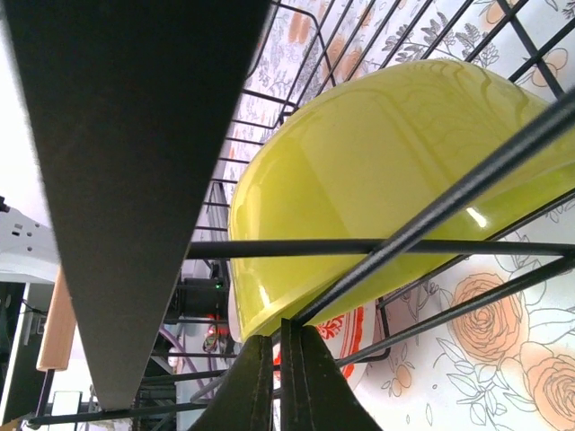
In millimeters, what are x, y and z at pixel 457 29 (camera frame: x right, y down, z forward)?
(91, -100, 211)

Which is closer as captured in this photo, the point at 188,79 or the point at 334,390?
the point at 188,79

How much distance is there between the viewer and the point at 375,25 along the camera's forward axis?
28.9 cm

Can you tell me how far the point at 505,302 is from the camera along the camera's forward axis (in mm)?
165

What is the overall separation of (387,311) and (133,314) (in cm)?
19.8

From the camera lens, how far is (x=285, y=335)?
85 millimetres

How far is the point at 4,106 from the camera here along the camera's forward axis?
2.113 ft

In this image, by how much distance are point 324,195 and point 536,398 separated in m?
0.132

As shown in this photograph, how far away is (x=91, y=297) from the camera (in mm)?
60

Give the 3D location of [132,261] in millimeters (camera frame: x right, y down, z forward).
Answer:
(-22, 6, 52)

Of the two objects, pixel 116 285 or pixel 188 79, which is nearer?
pixel 188 79

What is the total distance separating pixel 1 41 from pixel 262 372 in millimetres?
770

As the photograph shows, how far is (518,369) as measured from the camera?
0.156 m

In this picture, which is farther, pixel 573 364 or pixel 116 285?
pixel 573 364

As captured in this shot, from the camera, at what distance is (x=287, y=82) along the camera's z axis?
1.546ft

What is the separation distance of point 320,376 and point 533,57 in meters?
0.167

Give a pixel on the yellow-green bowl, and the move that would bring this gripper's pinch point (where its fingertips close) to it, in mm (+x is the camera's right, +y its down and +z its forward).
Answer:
(387, 180), offset (22, -42, -20)

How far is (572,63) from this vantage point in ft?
0.497
